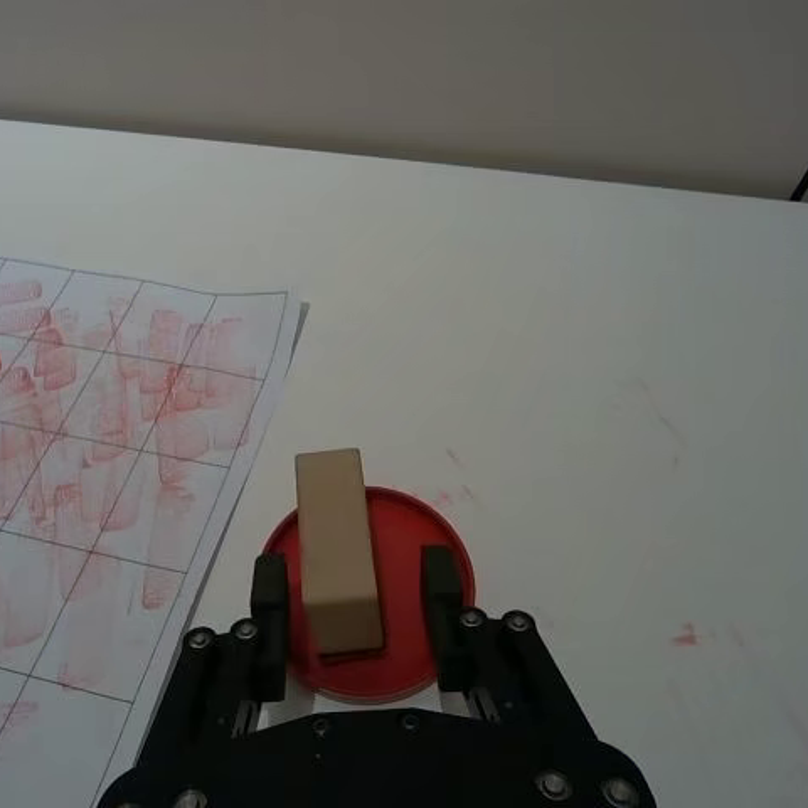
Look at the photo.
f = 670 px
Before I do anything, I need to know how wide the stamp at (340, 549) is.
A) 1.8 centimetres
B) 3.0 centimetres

A

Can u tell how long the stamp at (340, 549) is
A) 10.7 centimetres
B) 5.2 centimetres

B

